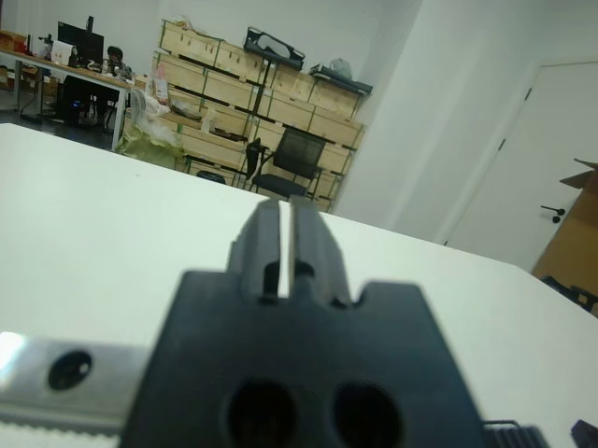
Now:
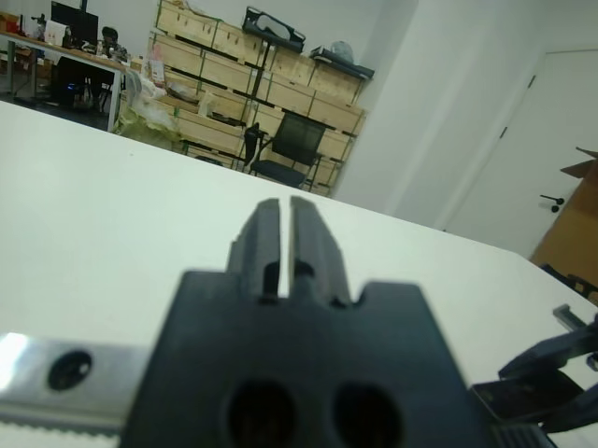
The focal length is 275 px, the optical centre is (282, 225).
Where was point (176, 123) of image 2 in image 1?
[179, 139]
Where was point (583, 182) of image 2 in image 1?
[583, 192]
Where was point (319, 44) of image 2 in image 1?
[318, 61]
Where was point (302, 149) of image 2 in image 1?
[302, 163]
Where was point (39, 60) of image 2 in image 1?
[46, 78]
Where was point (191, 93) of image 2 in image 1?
[194, 110]
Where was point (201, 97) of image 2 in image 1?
[204, 114]
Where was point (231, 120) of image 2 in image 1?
[233, 136]
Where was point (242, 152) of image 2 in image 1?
[244, 166]
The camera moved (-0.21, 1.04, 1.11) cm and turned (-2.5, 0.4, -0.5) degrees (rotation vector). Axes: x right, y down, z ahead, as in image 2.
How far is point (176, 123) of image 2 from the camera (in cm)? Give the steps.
In image 1: (179, 139)
Lens distortion: small
With the camera's turn undone = (179, 139) rotated by (2.5, -0.4, 0.5) degrees = (176, 124)
Parallax in y = 124 − 123 = 1 px, too small to triangulate
Estimated depth ≈ 219.6 cm
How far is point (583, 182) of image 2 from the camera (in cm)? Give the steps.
In image 1: (583, 192)
Lens distortion: too large to triangulate
Estimated depth ≈ 170.8 cm
